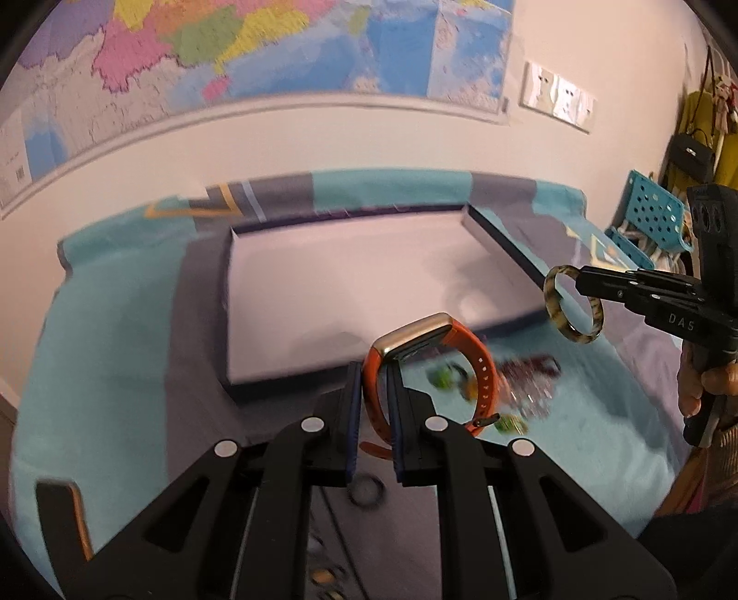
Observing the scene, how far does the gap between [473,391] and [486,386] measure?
0.07m

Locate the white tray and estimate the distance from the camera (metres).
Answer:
[350,277], 0.268 metres

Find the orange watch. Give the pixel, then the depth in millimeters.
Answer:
(429, 369), 207 millimeters

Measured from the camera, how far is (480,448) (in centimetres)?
6.3

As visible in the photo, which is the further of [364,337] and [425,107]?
[425,107]

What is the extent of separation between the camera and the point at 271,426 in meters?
0.16

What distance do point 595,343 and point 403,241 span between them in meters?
0.25

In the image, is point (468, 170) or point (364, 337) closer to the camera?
point (364, 337)

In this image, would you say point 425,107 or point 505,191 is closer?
point 425,107

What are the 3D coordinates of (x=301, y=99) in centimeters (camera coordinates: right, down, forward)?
(-8.6, -24.3, 27.9)

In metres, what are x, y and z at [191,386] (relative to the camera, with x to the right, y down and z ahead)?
(-0.135, 0.066, 0.173)

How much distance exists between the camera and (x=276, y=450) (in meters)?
0.06

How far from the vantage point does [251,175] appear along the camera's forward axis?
0.33m

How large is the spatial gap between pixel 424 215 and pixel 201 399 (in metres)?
0.31

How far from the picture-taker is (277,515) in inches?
1.64

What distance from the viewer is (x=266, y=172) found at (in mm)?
331

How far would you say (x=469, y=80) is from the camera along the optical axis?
12.10 inches

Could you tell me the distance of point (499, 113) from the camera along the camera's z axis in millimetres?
356

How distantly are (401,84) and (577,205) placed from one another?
0.50 m
